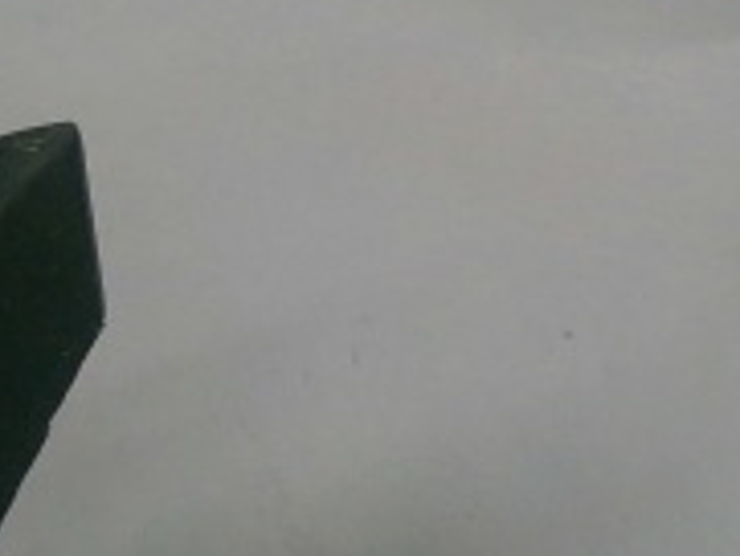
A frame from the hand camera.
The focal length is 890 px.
From the viewpoint of this photo, the spot at pixel column 316, row 296 is 17.5 centimeters away.
The distance from the camera to the spot at pixel column 378, row 91 is 22.5 centimeters.
The camera is separated from the spot at pixel column 476, row 553 by 13.9 centimeters.
